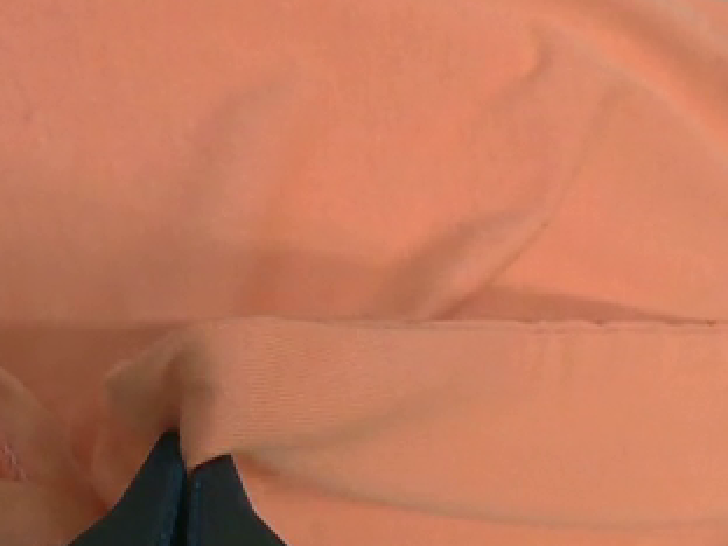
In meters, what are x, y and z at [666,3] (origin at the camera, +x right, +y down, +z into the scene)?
(0.090, -0.081, 0.297)

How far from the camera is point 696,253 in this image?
30.9cm

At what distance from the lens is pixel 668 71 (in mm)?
301

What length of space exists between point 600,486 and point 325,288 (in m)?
0.105

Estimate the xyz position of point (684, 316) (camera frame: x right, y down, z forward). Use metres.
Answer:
(0.101, 0.015, 0.309)

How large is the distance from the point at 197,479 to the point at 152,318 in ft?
0.372

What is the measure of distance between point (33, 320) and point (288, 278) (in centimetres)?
6.7

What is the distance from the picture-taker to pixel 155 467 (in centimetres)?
12.1

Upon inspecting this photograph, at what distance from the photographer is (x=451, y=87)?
26.5cm

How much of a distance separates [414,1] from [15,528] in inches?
6.78

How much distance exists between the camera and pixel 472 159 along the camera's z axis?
268 millimetres

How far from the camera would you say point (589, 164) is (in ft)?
0.942

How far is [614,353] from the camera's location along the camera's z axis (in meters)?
0.277

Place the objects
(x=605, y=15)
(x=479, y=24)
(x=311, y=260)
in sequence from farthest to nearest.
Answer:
1. (x=605, y=15)
2. (x=479, y=24)
3. (x=311, y=260)

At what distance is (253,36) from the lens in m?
0.238

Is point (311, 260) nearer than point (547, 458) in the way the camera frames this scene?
Yes

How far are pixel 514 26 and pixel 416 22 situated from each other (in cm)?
3.1

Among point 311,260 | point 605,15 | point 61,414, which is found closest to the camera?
point 61,414

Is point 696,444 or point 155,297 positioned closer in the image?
point 155,297

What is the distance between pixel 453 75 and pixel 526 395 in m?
0.091

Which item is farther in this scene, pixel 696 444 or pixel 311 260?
pixel 696 444

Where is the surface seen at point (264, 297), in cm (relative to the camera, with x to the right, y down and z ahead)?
(-2.6, 0.7, 24.0)

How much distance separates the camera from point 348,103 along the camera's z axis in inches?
9.88
